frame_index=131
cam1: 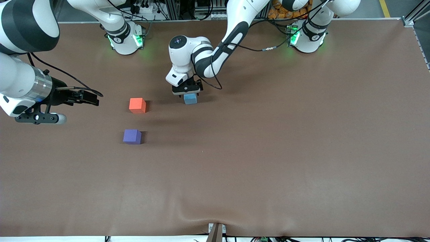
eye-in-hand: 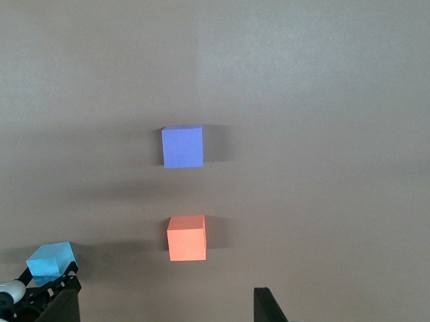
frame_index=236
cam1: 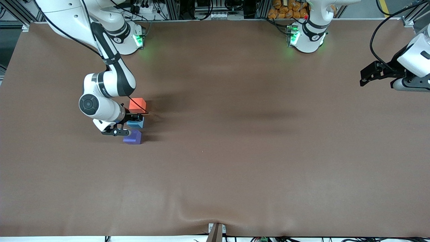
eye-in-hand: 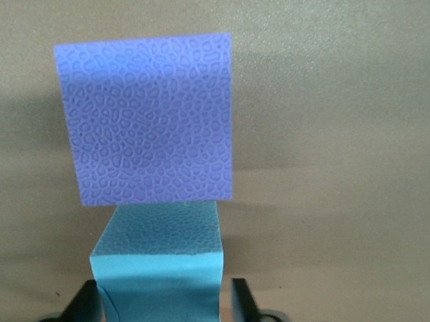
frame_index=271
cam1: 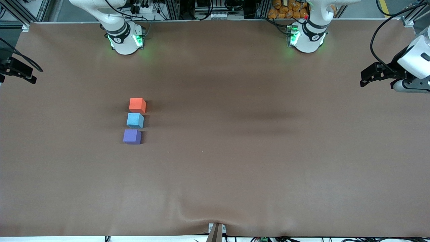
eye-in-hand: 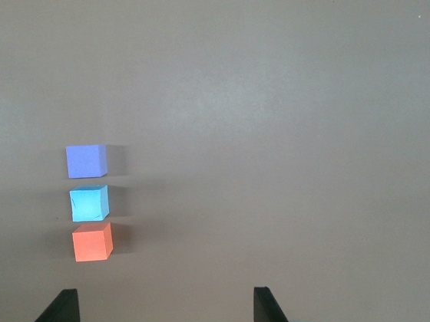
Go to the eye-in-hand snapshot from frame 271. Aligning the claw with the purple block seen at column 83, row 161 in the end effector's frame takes 177 mm to the left and 58 mm up.
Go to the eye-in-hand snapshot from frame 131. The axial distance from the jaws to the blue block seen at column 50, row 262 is 361 mm.
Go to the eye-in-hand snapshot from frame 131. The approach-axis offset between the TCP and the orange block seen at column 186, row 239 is 338 mm.
